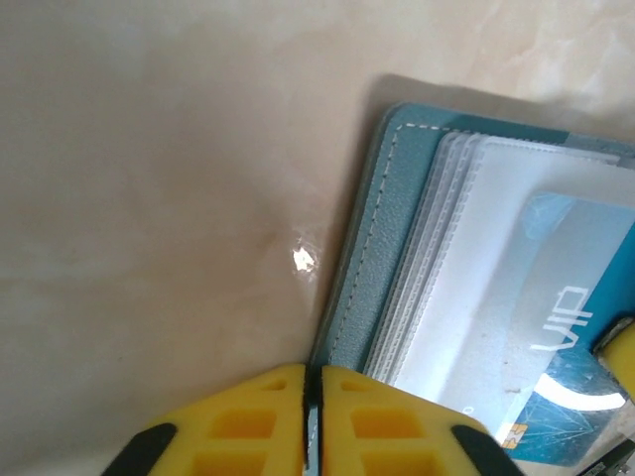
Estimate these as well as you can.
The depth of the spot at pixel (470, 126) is 0.073 meters.
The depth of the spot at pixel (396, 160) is 0.071 meters.
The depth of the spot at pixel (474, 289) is 0.093 meters.
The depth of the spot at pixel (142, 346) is 0.068 meters.
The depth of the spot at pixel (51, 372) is 0.062 meters.
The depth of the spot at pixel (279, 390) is 0.077 meters.
